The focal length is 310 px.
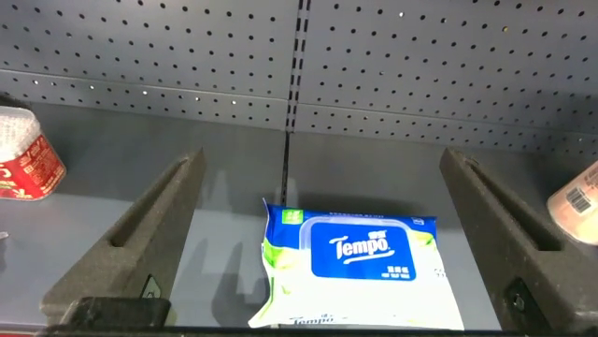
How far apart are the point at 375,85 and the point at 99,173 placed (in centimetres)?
37.1

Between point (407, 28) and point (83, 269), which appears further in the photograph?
point (407, 28)

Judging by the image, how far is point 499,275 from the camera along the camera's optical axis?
0.08m

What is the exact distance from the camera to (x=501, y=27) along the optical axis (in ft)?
1.18

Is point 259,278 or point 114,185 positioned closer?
point 259,278

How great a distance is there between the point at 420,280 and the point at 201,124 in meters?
0.36

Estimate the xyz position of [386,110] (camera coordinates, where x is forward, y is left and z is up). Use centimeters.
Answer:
(45.0, -12.6, 8.4)

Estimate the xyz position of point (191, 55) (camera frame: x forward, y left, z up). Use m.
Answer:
(0.392, 0.139, 0.144)

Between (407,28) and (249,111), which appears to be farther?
(249,111)

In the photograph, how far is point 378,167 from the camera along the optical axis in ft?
1.46

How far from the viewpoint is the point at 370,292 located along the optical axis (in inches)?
10.65

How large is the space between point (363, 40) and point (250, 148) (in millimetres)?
205

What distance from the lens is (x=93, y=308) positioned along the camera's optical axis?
0.06 m

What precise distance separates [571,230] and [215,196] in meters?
0.46

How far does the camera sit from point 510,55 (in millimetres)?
385

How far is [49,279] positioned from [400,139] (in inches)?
18.36

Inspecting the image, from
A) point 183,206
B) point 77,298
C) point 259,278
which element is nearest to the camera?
point 77,298

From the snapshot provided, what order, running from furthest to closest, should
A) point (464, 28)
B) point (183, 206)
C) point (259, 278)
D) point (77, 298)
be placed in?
point (464, 28)
point (259, 278)
point (183, 206)
point (77, 298)

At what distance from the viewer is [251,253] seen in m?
0.33

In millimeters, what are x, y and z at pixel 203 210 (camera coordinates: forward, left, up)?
(361, 113, -49)

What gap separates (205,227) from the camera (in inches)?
13.65

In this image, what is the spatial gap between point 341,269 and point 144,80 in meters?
0.36

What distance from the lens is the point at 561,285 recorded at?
66 millimetres
